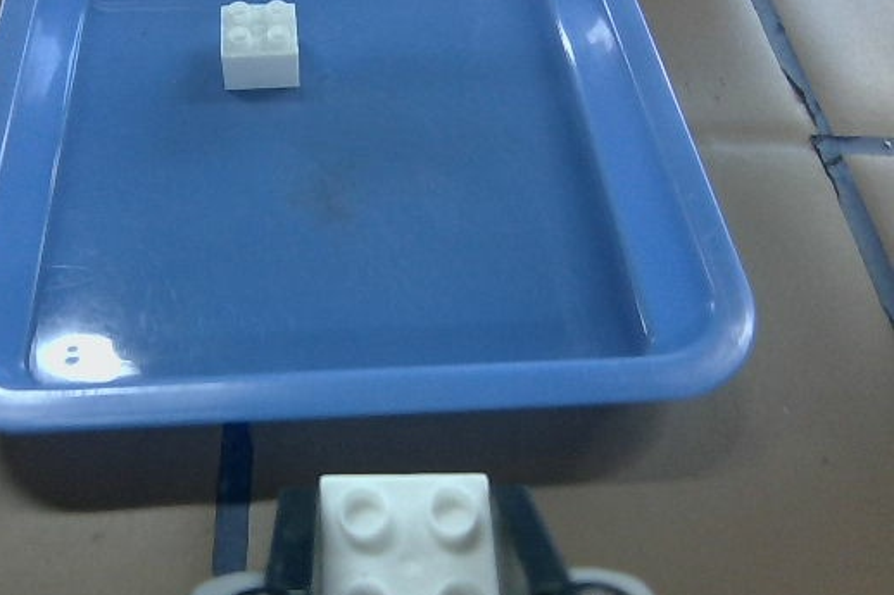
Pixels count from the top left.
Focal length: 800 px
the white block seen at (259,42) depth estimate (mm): 336
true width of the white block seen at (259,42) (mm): 32
